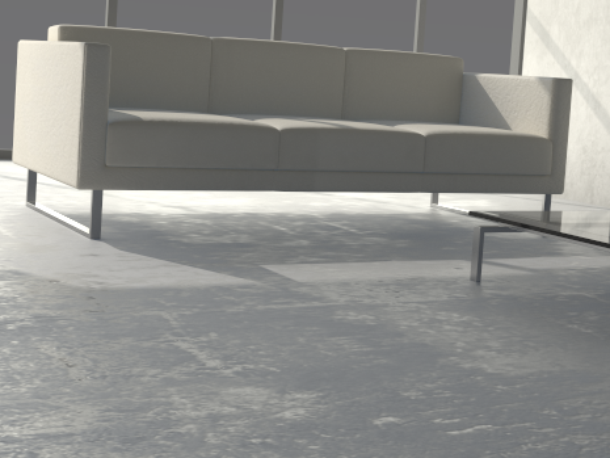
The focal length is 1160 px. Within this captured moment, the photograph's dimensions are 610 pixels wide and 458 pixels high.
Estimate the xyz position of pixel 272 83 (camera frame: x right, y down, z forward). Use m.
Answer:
(-0.12, -0.55, 4.40)

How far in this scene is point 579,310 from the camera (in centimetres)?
291

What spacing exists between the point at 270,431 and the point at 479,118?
3.09 meters

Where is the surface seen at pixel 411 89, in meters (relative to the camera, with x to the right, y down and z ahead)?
(0.43, -0.56, 4.68)

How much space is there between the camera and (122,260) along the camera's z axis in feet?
10.6

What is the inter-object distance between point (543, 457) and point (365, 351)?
25.7 inches

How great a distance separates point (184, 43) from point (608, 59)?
2294 mm

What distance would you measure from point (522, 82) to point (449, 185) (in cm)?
62

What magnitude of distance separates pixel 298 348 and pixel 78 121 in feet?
4.76

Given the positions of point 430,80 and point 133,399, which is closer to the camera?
point 133,399

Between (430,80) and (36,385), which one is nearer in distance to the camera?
(36,385)

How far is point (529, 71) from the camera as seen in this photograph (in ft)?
19.8

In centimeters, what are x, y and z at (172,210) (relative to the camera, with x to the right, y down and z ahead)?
(-49, -7, 437)

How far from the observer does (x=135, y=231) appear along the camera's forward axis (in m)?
3.78

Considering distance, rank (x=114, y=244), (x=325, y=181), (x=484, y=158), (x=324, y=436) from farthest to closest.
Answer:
(x=484, y=158) > (x=325, y=181) > (x=114, y=244) > (x=324, y=436)

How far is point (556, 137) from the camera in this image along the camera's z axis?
4322 millimetres

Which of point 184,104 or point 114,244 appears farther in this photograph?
point 184,104

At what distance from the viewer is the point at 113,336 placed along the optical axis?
2.35 m

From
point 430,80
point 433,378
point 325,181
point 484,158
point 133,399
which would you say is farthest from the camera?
point 430,80

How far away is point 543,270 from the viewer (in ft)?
11.5

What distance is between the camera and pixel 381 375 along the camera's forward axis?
2.16 metres

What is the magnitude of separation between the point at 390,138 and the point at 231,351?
1.82m

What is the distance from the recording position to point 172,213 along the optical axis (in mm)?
4289
